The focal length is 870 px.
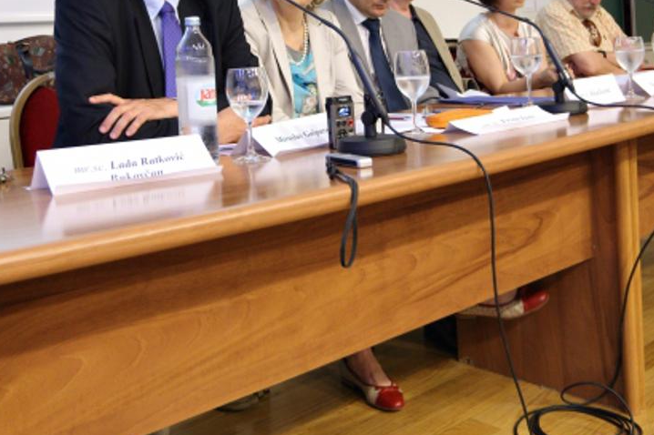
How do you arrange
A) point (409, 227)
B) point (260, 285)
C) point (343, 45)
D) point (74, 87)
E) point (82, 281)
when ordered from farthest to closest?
point (343, 45) > point (74, 87) > point (409, 227) > point (260, 285) > point (82, 281)

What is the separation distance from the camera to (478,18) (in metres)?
3.19

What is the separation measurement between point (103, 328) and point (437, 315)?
24.6 inches

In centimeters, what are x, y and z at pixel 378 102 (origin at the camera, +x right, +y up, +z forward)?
(8, 18, 133)

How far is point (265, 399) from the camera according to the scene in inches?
77.3

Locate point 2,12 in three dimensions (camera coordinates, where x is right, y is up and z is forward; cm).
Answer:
(-102, 64, 266)

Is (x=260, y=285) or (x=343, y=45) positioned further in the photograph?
(x=343, y=45)

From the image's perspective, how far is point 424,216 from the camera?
55.3 inches

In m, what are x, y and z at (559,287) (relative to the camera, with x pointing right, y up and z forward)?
(0.50, -0.15, 1.91)

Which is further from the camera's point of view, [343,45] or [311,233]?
[343,45]

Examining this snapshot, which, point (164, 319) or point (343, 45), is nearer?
point (164, 319)

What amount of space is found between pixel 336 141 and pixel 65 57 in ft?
2.10

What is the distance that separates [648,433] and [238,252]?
100 cm

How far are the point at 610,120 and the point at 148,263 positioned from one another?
0.96 meters

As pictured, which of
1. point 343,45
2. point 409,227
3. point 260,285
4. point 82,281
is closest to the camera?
point 82,281

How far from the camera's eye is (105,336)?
1000 mm

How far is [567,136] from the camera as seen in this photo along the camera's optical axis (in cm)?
140

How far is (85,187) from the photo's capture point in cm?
111

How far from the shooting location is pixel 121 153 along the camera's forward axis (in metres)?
1.14

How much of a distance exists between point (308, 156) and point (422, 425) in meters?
0.71

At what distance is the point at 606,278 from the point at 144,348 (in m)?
1.09

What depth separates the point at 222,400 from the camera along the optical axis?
1.13m

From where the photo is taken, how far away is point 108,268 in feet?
3.26
